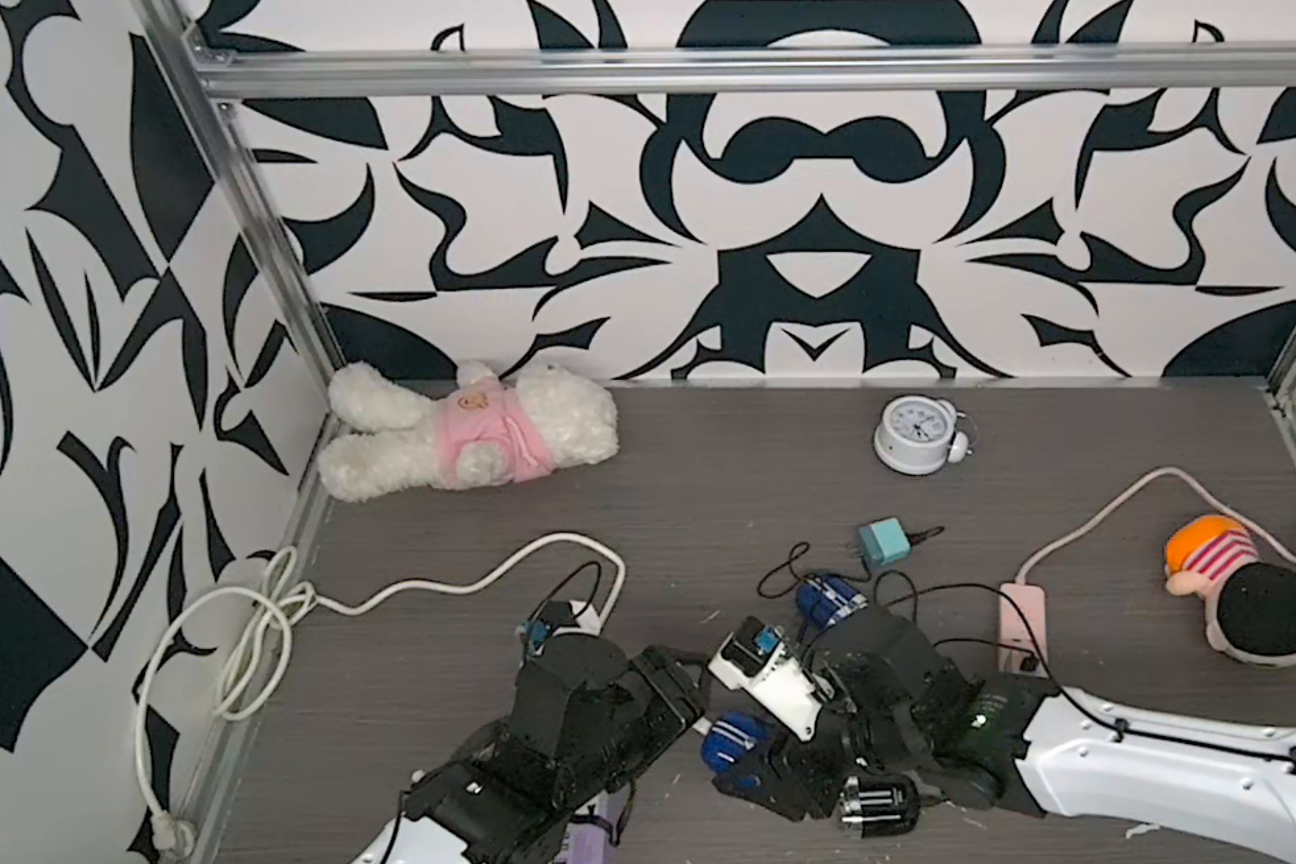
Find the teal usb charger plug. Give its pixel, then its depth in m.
(886, 540), 1.051 m
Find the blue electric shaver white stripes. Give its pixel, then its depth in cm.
(727, 740), 79.2 cm
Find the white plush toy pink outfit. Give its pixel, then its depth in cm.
(388, 439), 103.3 cm
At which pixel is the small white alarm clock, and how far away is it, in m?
(914, 433), 1.126 m
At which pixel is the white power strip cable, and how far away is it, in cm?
(169, 833), 88.9 cm
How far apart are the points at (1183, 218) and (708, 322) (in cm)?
54.5
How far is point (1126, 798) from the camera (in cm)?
55.3
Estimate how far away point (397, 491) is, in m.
1.042
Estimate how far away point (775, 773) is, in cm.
72.6
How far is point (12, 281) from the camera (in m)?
0.736
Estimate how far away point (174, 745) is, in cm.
94.1
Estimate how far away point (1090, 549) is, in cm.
107.6
